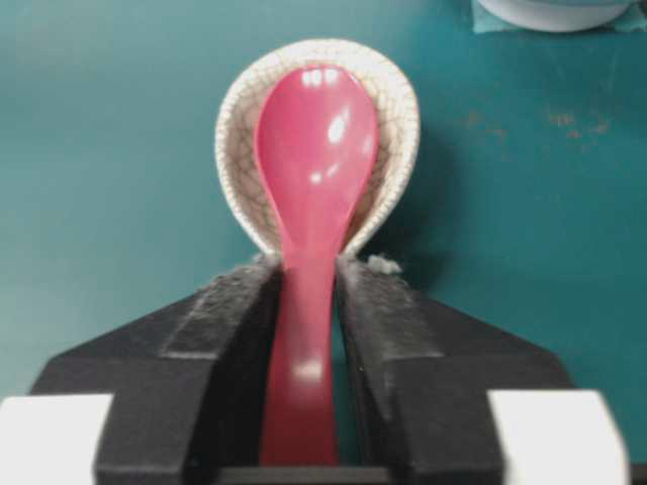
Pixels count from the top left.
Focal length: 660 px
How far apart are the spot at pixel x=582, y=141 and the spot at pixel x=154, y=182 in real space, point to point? About 0.147 metres.
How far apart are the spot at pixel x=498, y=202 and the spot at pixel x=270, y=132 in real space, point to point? About 0.076 metres.
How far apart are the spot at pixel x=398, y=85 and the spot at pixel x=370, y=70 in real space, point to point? About 0.013 metres.
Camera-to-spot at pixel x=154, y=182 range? About 0.226 metres.
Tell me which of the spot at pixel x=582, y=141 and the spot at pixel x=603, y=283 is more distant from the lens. The spot at pixel x=582, y=141.
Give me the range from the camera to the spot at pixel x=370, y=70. About 0.212 metres.
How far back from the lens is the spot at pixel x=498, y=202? About 0.211 metres.
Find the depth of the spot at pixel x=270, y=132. About 0.206 metres.
